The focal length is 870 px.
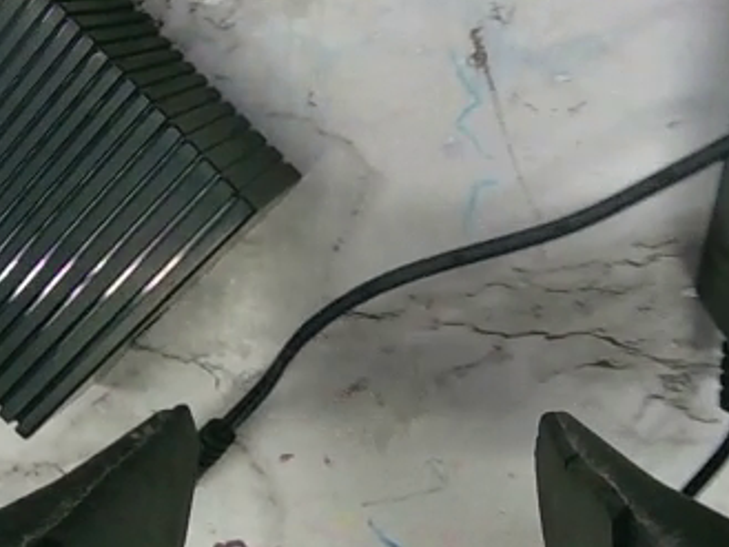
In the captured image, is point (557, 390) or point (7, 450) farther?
point (7, 450)

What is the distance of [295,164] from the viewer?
0.16 metres

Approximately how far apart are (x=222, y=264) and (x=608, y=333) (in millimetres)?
76

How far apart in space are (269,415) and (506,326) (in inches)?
2.10

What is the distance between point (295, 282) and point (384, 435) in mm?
37

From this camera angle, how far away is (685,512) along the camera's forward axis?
3.68 inches

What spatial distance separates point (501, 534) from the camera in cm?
18.2

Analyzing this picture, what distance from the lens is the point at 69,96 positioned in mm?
139

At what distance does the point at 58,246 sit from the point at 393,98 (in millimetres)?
63

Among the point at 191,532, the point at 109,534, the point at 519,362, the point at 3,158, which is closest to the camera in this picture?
the point at 109,534

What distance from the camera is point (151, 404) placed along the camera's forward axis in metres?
0.19

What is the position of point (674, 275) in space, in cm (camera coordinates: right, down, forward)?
(5.7, 0.0, 15.9)

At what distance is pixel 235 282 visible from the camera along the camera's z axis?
0.17 meters

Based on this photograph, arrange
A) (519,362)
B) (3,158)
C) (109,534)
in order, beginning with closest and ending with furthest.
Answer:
(109,534) → (3,158) → (519,362)

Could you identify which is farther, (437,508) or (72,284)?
(437,508)

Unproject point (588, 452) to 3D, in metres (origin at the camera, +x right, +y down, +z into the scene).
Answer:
(0.031, 0.025, 0.117)

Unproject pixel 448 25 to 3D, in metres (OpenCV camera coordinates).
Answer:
(0.015, -0.043, 0.152)

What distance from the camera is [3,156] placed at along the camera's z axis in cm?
14.4

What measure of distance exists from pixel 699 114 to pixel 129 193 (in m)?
0.10

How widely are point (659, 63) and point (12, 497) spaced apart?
0.545 feet

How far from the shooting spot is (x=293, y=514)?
189 mm

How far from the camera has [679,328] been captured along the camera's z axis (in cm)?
16.2

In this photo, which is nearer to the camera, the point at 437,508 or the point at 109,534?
the point at 109,534
